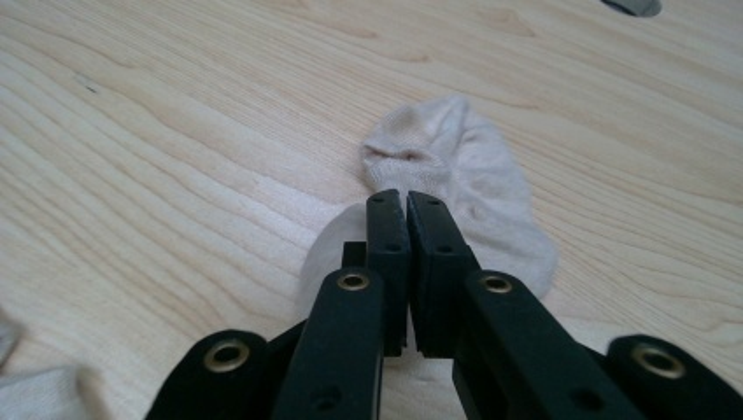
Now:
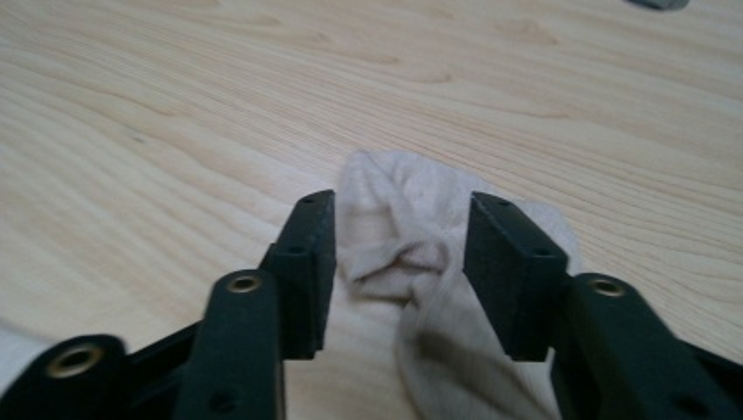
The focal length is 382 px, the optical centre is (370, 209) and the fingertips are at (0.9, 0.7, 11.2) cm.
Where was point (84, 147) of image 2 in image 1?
[29, 92]
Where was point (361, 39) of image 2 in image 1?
[341, 10]
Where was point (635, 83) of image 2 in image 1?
[604, 82]
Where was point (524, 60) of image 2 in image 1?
[502, 49]
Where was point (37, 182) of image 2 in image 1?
out of view
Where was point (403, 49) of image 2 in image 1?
[383, 25]
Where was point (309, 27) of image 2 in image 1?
out of view
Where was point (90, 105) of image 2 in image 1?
[38, 47]
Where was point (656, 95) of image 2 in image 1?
[622, 96]
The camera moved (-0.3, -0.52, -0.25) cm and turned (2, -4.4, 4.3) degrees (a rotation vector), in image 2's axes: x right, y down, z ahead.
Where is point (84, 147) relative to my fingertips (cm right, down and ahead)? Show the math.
Match in image 1: (29, 92)
Lens distortion: small
Without the rotation = (29, 92) rotated by (-2, 4.4, -4.3) degrees = (74, 136)
Shift in y = 136 - 147 = -11 px
Pixels from centre = 136 - 209 = -73 px
Depth = (focal length * move down - pixels from centre * move ahead) / shift = (382 * (-0.52) - (-73) * (-0.25)) / (-11) = (-198.64 - 18.25) / (-11) = -216.89 / (-11) = 19.7 cm
Right of the camera ≈ -14.9 cm
Down from the camera ≈ -3.2 cm
Offset = (right, down, depth) - fingertips = (-14.9, -3.2, 19.7) - (0.9, 0.7, 11.2) = (-15.8, -3.9, 8.5) cm
Is that point where the fingertips would close? no
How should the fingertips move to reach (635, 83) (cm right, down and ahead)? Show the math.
Match in image 1: (604, 82)
Lens distortion: small
Without the rotation = (604, 82) rotated by (-2, 4.4, -4.3) degrees = (633, 72)
Shift in y = 72 - 83 = -11 px
Pixels from centre = 72 - 209 = -137 px
Depth = (focal length * move down - pixels from centre * move ahead) / shift = (382 * (-0.52) - (-137) * (-0.25)) / (-11) = (-198.64 - 34.25) / (-11) = -232.89 / (-11) = 21.2 cm
Right of the camera = (x - centre x) * depth / focal length = (635 - 370) * 21.2 / 382 = 14.7 cm
Down from the camera = (y - centre y) * depth / focal length = (83 - 209) * 21.2 / 382 = -7.0 cm
Offset = (right, down, depth) - fingertips = (14.7, -7.0, 21.2) - (0.9, 0.7, 11.2) = (13.8, -7.7, 10.0) cm
Is that point where the fingertips would close? no
